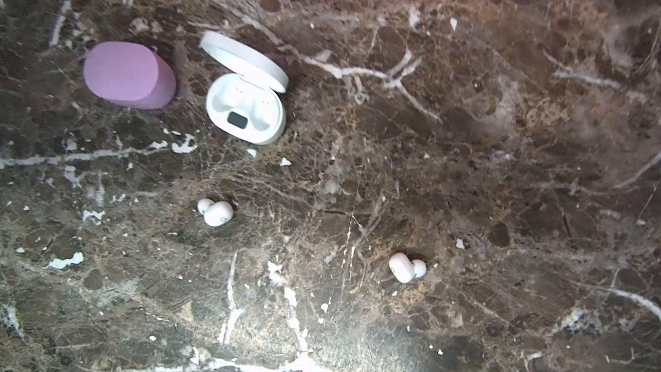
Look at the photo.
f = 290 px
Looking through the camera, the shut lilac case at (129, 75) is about 22 cm away.
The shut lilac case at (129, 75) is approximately 4 cm in width.
